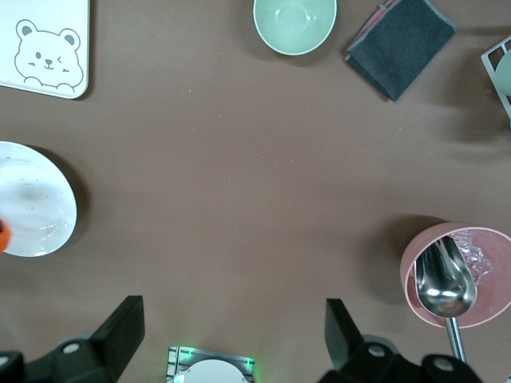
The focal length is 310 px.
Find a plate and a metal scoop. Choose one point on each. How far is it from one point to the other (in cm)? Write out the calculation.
Plate: at (37, 203), depth ≈ 59.3 cm
Metal scoop: at (445, 287), depth ≈ 55.0 cm
Offset in the image plane ≈ 77.9 cm
Depth offset = 59.3 - 55.0 = 4.3 cm
Distance = √(offset in the image plane² + depth offset²) = √(77.9² + 4.3²) = 78.0 cm
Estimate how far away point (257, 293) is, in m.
0.649
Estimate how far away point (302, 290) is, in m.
0.644
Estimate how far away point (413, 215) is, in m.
0.590
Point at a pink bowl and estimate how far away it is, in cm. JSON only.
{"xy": [493, 289], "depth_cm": 56.9}
